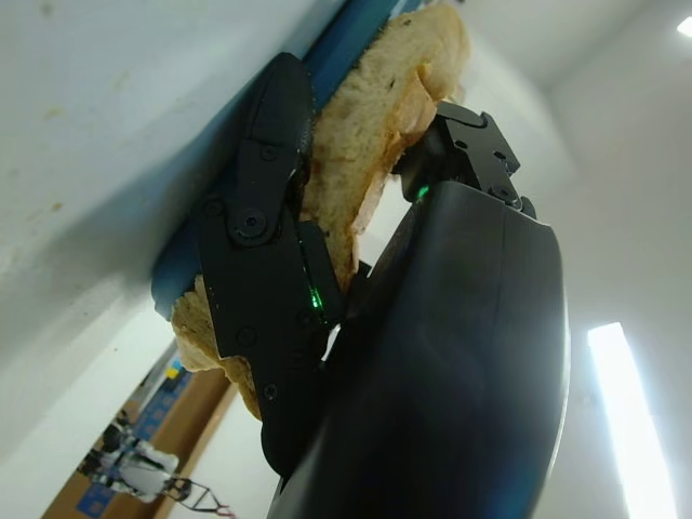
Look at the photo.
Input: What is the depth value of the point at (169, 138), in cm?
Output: Its depth is about 6.2 centimetres.
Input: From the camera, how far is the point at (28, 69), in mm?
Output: Maybe 29 millimetres.
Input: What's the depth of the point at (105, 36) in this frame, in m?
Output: 0.034 metres.
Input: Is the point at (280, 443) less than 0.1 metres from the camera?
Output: yes
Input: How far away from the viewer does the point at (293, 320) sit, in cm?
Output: The point at (293, 320) sits about 7.6 centimetres away.
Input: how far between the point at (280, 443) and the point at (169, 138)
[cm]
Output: I'd say 6.7 centimetres.
